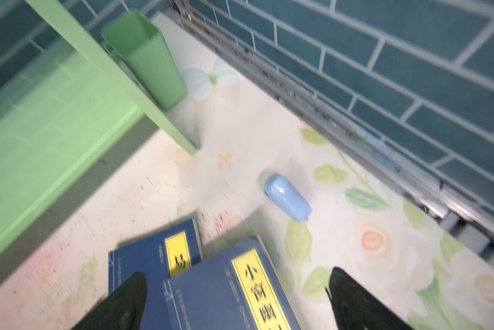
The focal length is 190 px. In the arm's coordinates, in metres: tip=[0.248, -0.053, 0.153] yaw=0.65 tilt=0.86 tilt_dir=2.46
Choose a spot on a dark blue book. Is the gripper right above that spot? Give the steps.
Dark blue book: pixel (229, 293)
Where the gripper would land: (262, 262)
Gap right in the image ≈ -0.038 m
Gap up in the image ≈ -0.029 m
Image right, in the arm's axes = (cos(yaw), sin(yaw)) = (cos(0.65), sin(0.65)) = (0.796, 0.605)
Image up, in the arm's axes = (-sin(yaw), cos(yaw)) = (-0.605, 0.796)
Move = gap right × image right + gap up × image up = -0.038 × (0.796, 0.605) + (-0.029) × (-0.605, 0.796) = (-0.013, -0.046) m
New position = tip + move = (0.248, -0.053) + (-0.013, -0.046) = (0.235, -0.099) m
Distance to move = √((-0.013)² + (-0.046)²) = 0.048 m
Lined up (within 0.02 m)? 0.048 ≥ 0.02, so no
